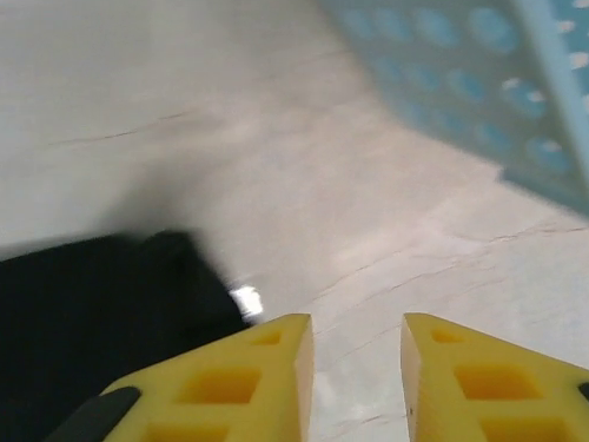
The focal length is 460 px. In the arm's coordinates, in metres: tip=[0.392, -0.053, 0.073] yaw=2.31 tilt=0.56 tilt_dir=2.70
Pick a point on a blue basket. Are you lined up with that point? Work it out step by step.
Blue basket: at (538, 20)
Where the gripper would land: (258, 236)
Gap right in the image ≈ 0.017 m
Gap up in the image ≈ 0.060 m
Image right, in the arm's axes = (cos(yaw), sin(yaw)) = (cos(2.31), sin(2.31)) = (-0.674, 0.739)
Image up, in the arm's axes = (-sin(yaw), cos(yaw)) = (-0.739, -0.674)
Move = gap right × image right + gap up × image up = 0.017 × (-0.674, 0.739) + 0.060 × (-0.739, -0.674) = (-0.056, -0.028) m
Target = tip + move = (0.392, -0.053) + (-0.056, -0.028) = (0.336, -0.081) m
Distance to move = √((-0.056)² + (-0.028)²) = 0.063 m
Lined up (within 0.02 m)? 0.063 ≥ 0.02, so no
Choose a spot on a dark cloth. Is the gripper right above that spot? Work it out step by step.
Dark cloth: at (75, 315)
Where the gripper would land: (258, 236)
Gap right in the image ≈ -0.051 m
Gap up in the image ≈ -0.009 m
Image right, in the arm's axes = (cos(yaw), sin(yaw)) = (cos(2.31), sin(2.31)) = (-0.674, 0.739)
Image up, in the arm's axes = (-sin(yaw), cos(yaw)) = (-0.739, -0.674)
Move = gap right × image right + gap up × image up = -0.051 × (-0.674, 0.739) + (-0.009) × (-0.739, -0.674) = (0.041, -0.032) m
Target = tip + move = (0.392, -0.053) + (0.041, -0.032) = (0.433, -0.085) m
Distance to move = √(0.041² + (-0.032)²) = 0.052 m
Lined up (within 0.02 m)? 0.052 ≥ 0.02, so no
